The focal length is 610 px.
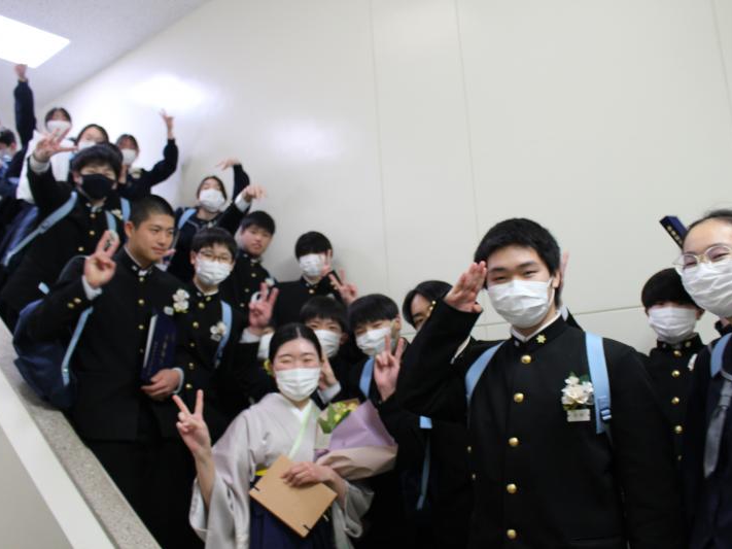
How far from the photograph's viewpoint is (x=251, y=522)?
2.46 m

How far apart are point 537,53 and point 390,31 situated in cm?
140

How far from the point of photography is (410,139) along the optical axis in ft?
15.5

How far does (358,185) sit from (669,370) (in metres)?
2.95

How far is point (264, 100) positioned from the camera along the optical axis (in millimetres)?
5973

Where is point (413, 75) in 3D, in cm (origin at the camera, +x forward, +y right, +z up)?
(481, 37, 156)

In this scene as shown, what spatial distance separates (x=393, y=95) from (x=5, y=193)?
9.70 ft

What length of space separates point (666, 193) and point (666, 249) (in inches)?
13.1

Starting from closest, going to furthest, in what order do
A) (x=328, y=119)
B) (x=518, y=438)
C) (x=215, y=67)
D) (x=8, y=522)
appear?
(x=518, y=438) < (x=8, y=522) < (x=328, y=119) < (x=215, y=67)

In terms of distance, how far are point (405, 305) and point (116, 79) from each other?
20.5 ft

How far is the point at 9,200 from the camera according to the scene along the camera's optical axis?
441 cm

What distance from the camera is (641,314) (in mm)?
3448

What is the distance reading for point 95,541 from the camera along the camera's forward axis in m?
2.33

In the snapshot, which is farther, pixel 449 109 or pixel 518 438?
pixel 449 109

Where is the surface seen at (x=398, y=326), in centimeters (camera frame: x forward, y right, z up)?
(328, 18, -28)

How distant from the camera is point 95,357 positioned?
2882mm

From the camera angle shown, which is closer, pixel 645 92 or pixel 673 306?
pixel 673 306

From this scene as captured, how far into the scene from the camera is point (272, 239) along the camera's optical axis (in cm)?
559

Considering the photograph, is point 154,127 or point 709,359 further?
point 154,127

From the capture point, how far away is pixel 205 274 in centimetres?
351

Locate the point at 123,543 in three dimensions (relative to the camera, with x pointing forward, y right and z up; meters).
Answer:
(2.35, -0.92, -1.02)

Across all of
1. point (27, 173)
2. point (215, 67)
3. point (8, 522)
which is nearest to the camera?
point (8, 522)

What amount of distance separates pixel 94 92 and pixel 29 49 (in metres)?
0.86
